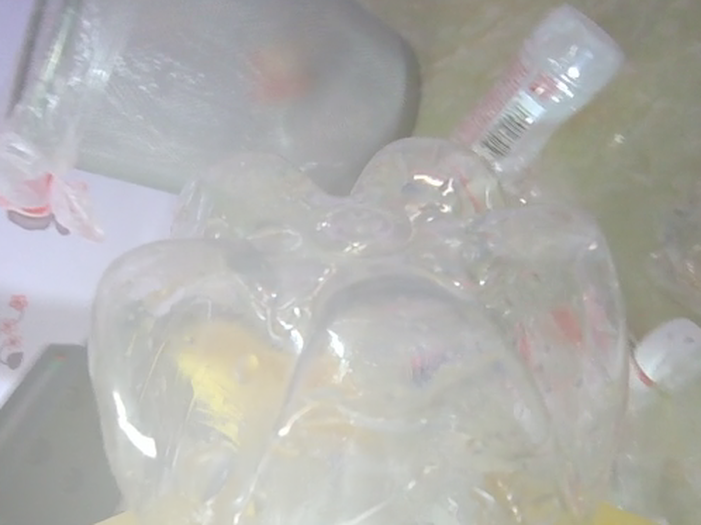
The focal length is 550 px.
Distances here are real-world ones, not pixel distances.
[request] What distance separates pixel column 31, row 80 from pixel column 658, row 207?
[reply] 367 millimeters
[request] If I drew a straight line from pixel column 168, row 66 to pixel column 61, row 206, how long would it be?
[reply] 146 millimeters
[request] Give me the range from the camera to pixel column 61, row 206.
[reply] 413 millimeters
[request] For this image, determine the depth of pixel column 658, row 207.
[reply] 309 millimeters
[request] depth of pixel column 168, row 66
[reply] 348 millimeters
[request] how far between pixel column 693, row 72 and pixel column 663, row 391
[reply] 182 millimeters
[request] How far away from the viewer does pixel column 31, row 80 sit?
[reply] 321 millimeters
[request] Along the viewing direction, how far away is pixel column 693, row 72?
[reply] 313 millimeters
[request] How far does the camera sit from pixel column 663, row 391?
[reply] 281 millimeters
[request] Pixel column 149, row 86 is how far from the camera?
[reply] 349 millimeters
